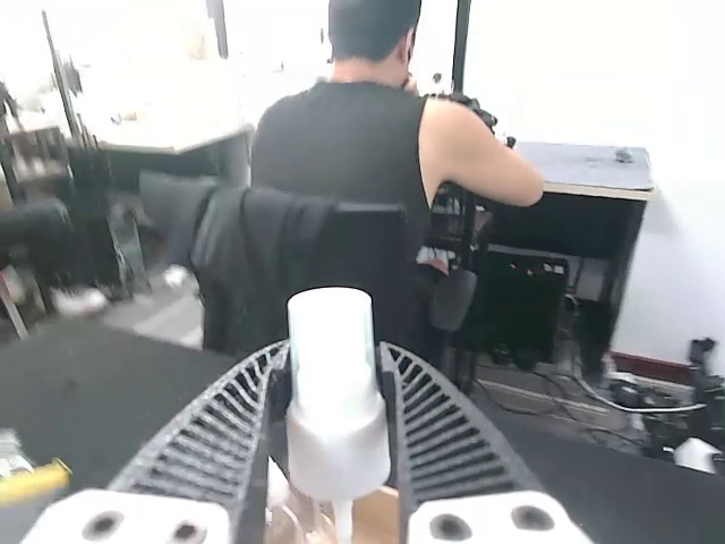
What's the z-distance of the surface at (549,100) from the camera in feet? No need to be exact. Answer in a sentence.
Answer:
Along the camera's viewing axis, the surface at (549,100) is 5 feet out.
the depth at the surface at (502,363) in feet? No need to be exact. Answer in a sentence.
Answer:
The estimated depth of the surface at (502,363) from the camera is 5 feet.
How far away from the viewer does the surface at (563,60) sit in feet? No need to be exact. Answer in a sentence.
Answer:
From the viewpoint of this photo, the surface at (563,60) is 5 feet away.
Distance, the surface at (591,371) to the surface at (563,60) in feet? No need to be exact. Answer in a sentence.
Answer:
A straight line from the surface at (591,371) to the surface at (563,60) would be 3 feet long.
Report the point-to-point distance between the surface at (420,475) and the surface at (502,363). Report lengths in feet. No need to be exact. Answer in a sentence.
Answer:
The distance of the surface at (420,475) from the surface at (502,363) is about 6 feet.
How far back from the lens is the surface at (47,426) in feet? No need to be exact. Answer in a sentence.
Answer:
From the lens, the surface at (47,426) is about 2 feet away.
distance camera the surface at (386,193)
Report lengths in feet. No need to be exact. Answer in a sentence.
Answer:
Measured from the camera, the surface at (386,193) is 3 feet away.
